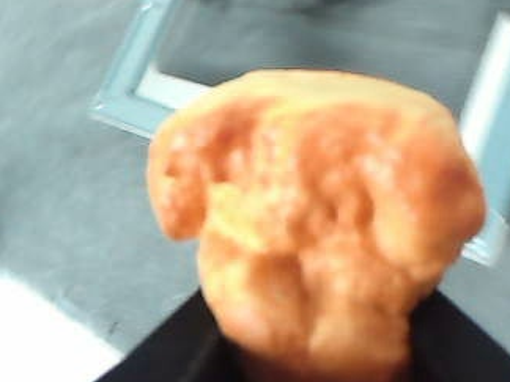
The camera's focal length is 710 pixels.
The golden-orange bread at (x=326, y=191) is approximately 0.040 m in width.
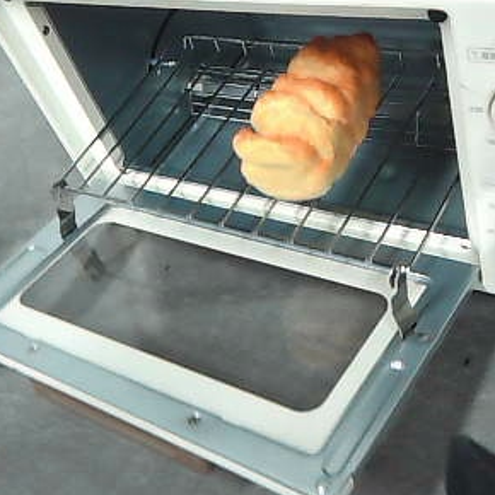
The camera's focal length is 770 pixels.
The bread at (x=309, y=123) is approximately 0.056 m in width.
